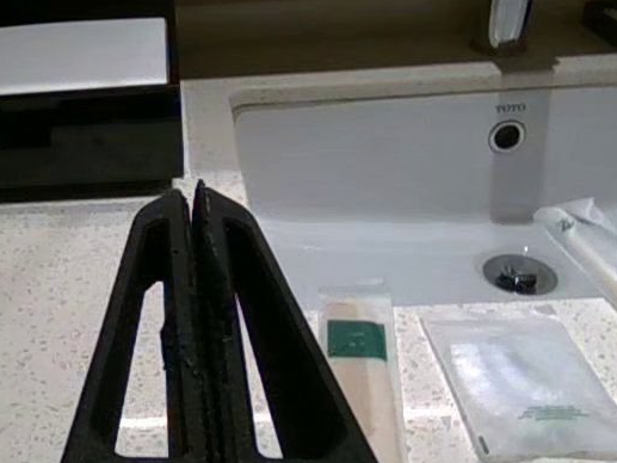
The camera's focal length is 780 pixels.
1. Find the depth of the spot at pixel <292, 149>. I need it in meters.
0.717
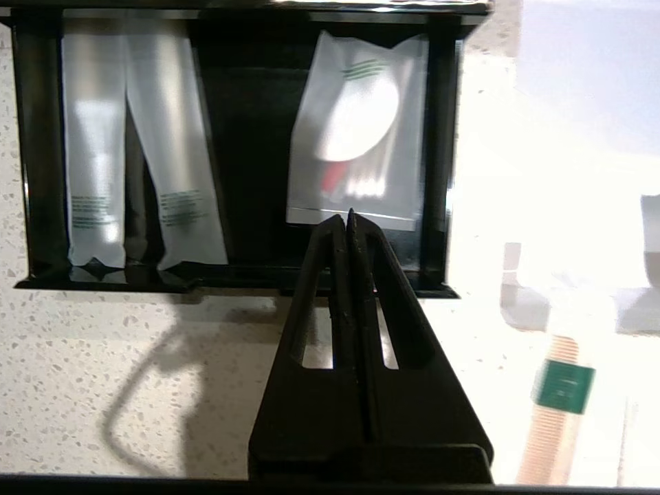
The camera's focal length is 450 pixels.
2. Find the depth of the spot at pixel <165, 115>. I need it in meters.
0.232
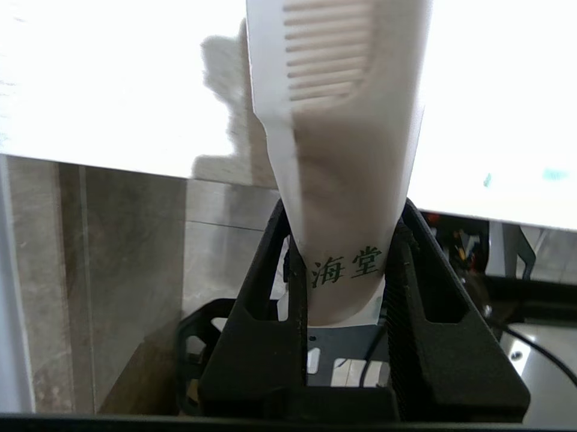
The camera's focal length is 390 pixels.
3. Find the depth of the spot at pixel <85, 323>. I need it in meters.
0.652
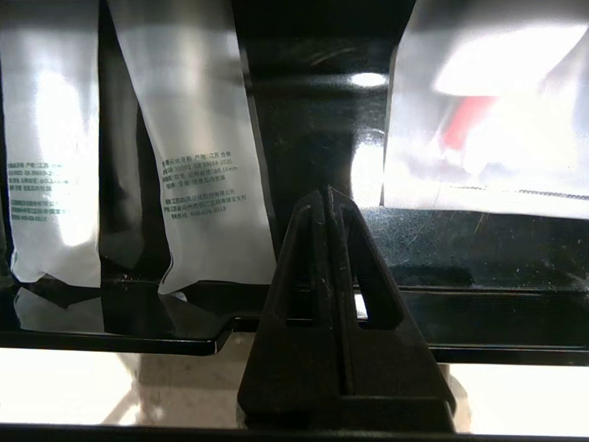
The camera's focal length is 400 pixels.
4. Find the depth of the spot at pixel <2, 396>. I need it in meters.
0.166
